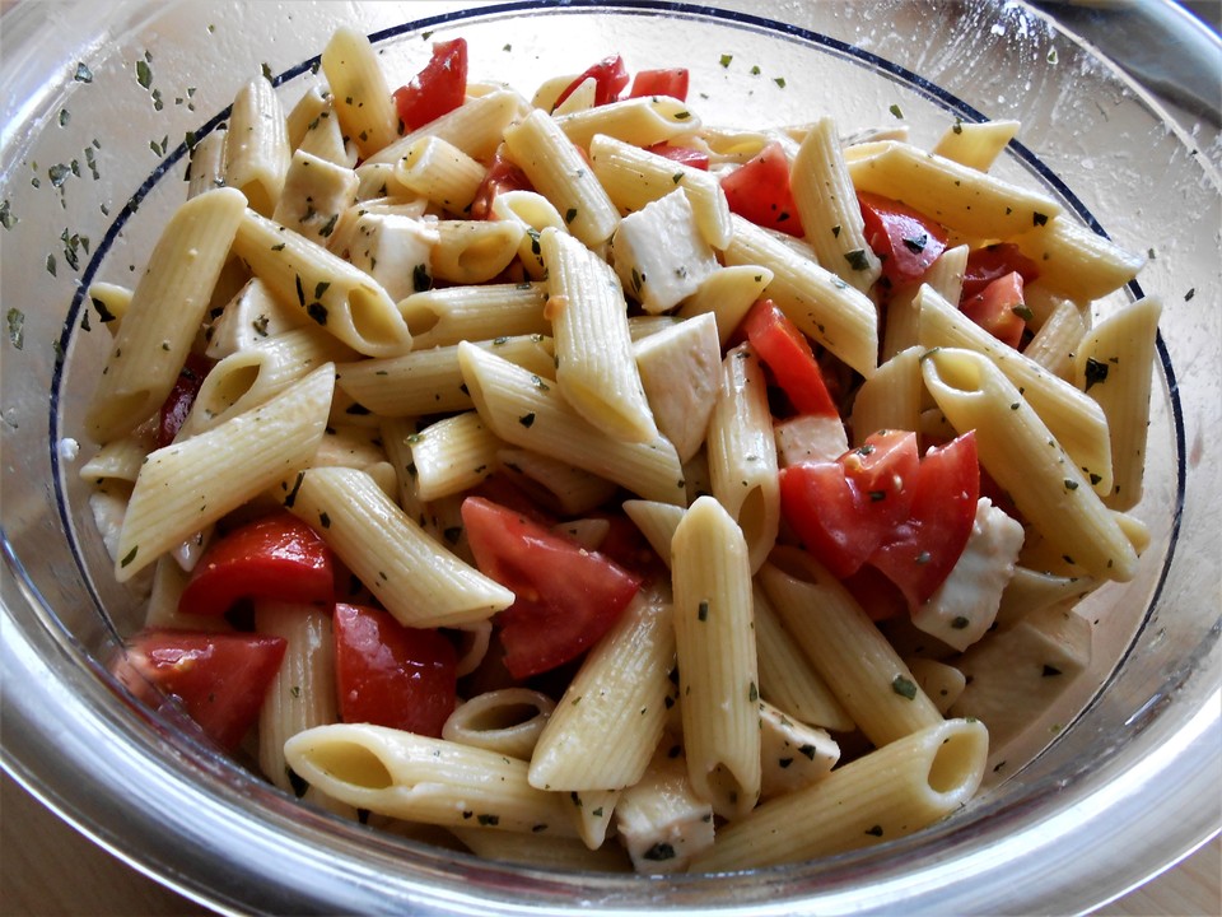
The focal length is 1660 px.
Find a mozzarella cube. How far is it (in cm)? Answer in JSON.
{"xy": [662, 254], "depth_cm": 28.6}
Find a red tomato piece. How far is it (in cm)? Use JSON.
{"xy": [545, 587], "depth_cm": 26.1}
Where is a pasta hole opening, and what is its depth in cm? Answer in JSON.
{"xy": [353, 766], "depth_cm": 25.2}
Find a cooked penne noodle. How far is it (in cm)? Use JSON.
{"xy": [717, 657], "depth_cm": 25.4}
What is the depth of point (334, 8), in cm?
35.6
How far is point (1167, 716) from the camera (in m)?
0.256
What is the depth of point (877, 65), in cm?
36.5
